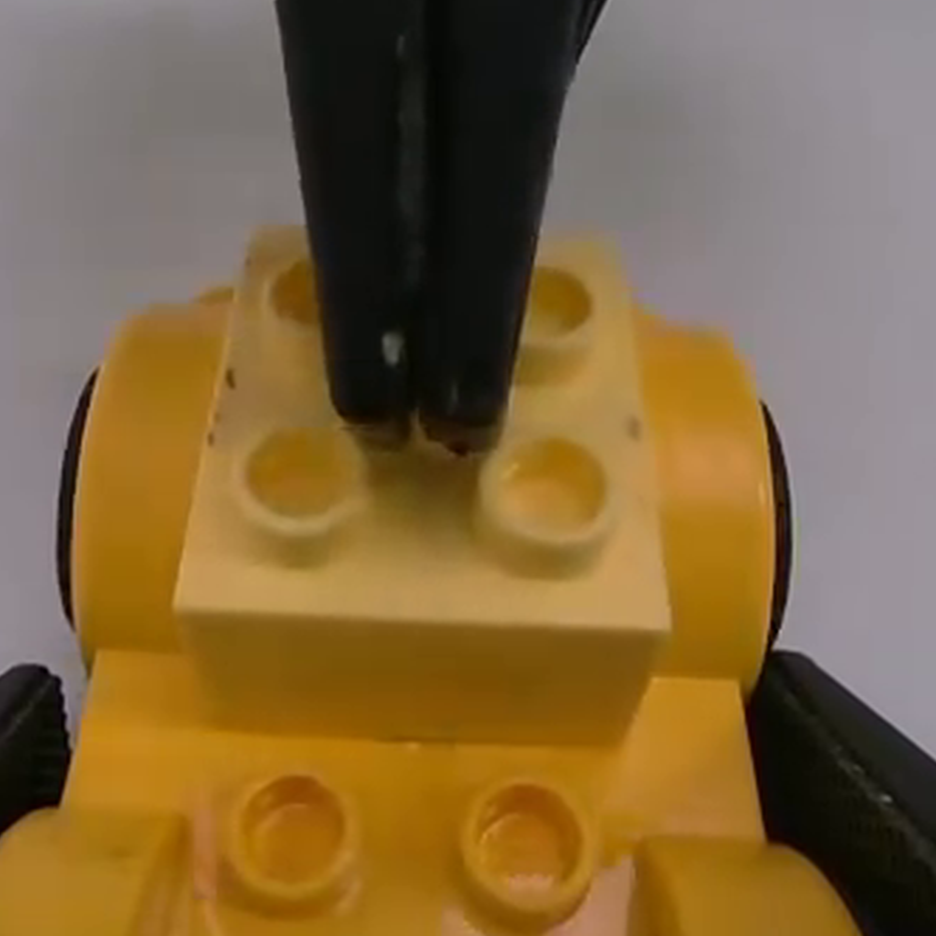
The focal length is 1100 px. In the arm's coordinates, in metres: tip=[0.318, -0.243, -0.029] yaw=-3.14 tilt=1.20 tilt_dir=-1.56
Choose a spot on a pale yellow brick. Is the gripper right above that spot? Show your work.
Pale yellow brick: at (414, 631)
Spot straight below the gripper: (403, 723)
Offset right in the image ≈ 0.001 m
Offset up in the image ≈ -0.004 m
Image right, in the arm's axes = (cos(yaw), sin(yaw)) = (cos(-3.14), sin(-3.14)) = (-1.000, -0.002)
Image up, in the arm's axes = (-sin(yaw), cos(yaw)) = (0.002, -1.000)
Move = offset right × image right + offset up × image up = 0.001 × (-1.000, -0.002) + (-0.004) × (0.002, -1.000) = (-0.001, 0.004) m
New position = tip + move = (0.318, -0.243) + (-0.001, 0.004) = (0.317, -0.239) m
Length of the move = √((-0.001)² + 0.004²) = 0.004 m
Lined up (within 0.02 m)? 0.004 < 0.02, so yes
